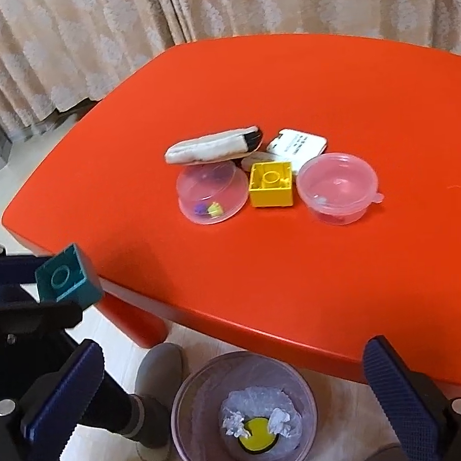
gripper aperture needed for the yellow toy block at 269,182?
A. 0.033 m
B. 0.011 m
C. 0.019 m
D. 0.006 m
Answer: A
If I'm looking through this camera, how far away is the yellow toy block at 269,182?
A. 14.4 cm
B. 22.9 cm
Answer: B
